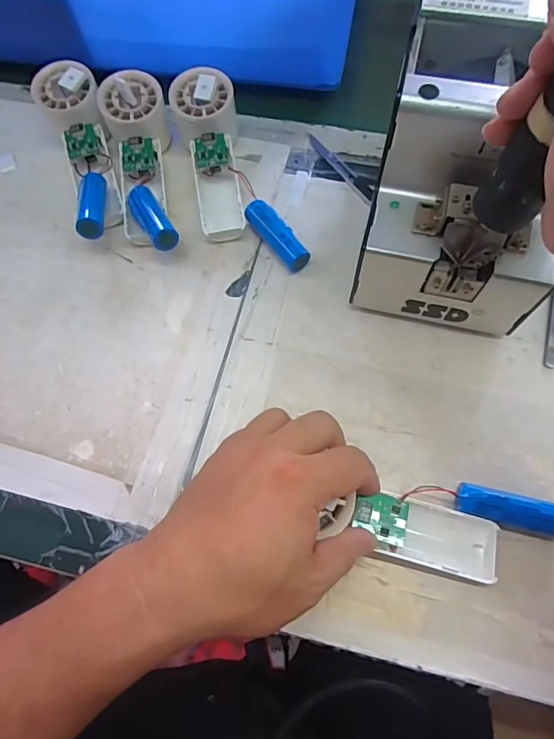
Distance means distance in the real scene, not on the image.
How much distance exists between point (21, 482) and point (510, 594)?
1.134 ft

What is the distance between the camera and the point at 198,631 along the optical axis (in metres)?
0.202

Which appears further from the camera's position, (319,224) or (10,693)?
(319,224)

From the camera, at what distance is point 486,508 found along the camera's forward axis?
11.29 inches

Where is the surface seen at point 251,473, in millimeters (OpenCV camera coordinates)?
(-13, 54, 229)

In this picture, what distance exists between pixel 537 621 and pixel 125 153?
476 millimetres

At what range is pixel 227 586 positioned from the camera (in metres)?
0.203

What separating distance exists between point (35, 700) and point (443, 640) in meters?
0.226

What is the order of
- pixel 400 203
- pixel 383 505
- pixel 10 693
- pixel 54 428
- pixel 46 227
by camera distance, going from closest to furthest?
pixel 10 693, pixel 383 505, pixel 400 203, pixel 54 428, pixel 46 227

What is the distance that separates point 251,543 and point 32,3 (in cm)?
52.9

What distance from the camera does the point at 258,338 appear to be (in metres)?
0.362

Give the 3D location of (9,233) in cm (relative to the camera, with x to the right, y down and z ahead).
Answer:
(-24.8, -12.6, 41.2)

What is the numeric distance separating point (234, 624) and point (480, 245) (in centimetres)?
26.0

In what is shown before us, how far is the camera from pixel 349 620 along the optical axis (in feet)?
0.926

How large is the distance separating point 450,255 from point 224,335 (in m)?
0.180

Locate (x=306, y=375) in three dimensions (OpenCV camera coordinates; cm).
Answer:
(2.4, 0.4, 34.8)

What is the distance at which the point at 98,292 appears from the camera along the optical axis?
385 mm

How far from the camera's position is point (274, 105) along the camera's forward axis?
517 millimetres

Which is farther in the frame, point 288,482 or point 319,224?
point 319,224

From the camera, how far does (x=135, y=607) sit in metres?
0.203

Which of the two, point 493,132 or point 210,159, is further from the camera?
point 210,159

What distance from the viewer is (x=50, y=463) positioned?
326 mm

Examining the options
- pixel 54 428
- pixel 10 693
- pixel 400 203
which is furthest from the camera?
pixel 54 428
